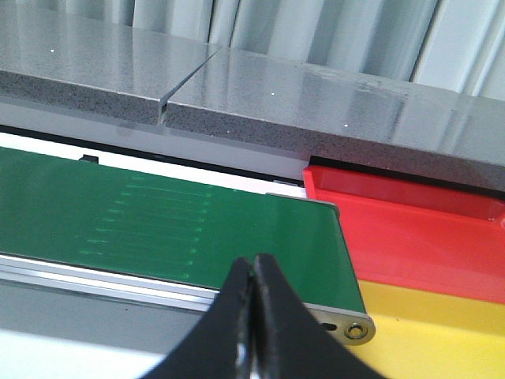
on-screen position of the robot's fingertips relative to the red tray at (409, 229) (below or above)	below
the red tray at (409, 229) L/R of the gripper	right
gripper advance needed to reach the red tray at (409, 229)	35 centimeters
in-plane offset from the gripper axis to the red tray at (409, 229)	right by 21 centimeters / down by 17 centimeters
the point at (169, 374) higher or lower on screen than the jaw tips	lower
